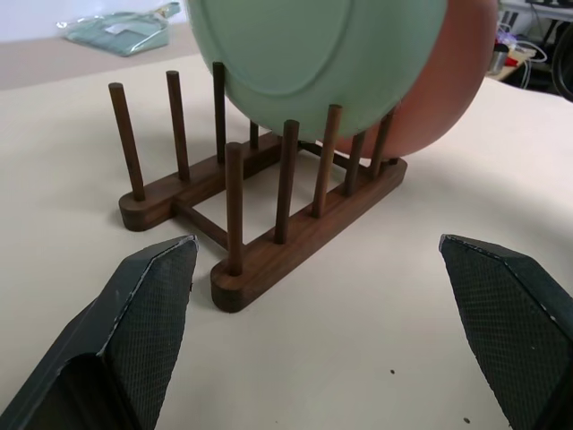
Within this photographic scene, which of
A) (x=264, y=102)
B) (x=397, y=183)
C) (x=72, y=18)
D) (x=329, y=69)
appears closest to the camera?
(x=329, y=69)

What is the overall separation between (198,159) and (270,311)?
175 millimetres

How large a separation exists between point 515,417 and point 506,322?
0.061 ft

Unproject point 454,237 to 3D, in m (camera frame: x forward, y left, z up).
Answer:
(0.096, -0.046, -0.006)

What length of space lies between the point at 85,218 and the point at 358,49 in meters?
0.204

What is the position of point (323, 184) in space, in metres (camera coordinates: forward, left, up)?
(0.226, -0.024, 0.020)

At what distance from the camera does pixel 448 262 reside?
9.9 cm

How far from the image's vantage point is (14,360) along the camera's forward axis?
0.524ft

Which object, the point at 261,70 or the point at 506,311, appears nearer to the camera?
the point at 506,311

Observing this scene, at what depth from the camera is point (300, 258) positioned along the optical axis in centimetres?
22.5

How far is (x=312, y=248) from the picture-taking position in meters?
0.233

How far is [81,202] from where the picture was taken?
0.831 feet

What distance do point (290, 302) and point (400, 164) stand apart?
0.173 m

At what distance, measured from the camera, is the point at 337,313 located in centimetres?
19.8

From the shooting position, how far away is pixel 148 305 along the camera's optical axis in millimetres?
70

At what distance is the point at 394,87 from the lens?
0.646ft

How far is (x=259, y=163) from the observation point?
12.13 inches

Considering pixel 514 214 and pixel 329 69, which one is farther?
pixel 514 214

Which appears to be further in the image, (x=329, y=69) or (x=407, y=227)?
(x=407, y=227)

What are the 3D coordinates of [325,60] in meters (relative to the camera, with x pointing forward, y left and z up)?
(0.193, -0.022, 0.085)

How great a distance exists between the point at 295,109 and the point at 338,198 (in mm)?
74

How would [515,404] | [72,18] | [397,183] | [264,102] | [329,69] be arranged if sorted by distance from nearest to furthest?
[515,404]
[329,69]
[264,102]
[397,183]
[72,18]

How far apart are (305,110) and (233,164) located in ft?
0.274
